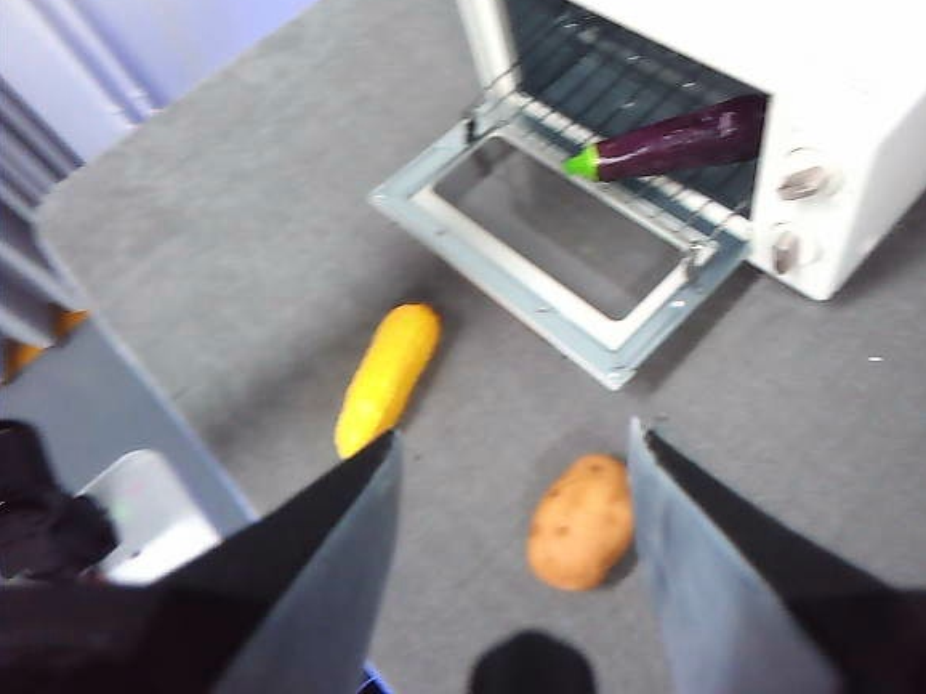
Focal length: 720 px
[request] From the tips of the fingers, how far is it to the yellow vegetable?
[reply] 43.2 centimetres
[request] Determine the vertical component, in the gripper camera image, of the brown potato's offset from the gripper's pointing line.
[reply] down 21.9 centimetres
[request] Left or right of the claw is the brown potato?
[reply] right
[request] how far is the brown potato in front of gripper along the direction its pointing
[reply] 26.2 centimetres
